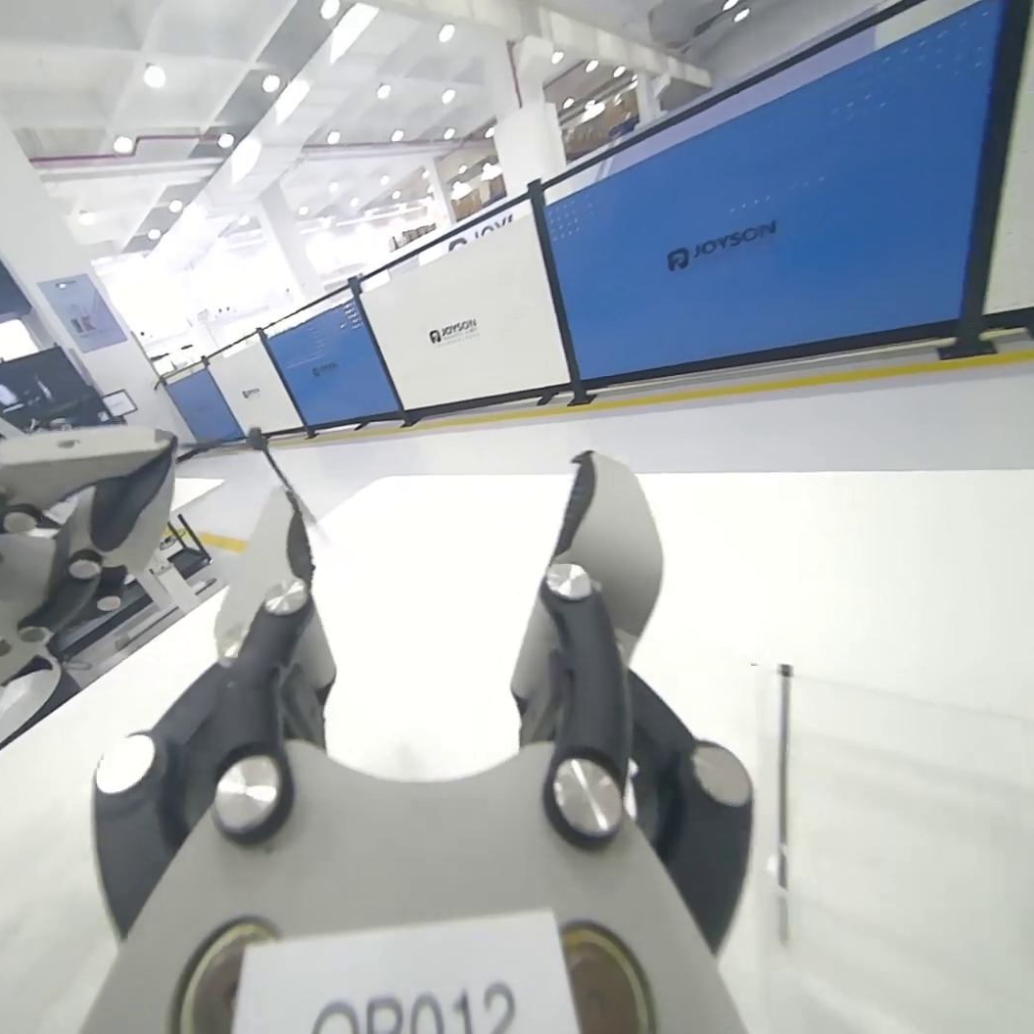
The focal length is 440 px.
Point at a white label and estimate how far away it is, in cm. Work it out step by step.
Pixel: (493, 974)
Opposite edges: (241, 972), (565, 972)
Size in pixels = 565 − 241 = 324 px
Actual size ≈ 3.2 cm
Depth = focal length × actual size ÷ size in pixels = 440 × 3.2 ÷ 324 = 4.3 cm
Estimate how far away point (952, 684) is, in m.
0.209
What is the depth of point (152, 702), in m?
0.414
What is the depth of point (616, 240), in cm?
190.6
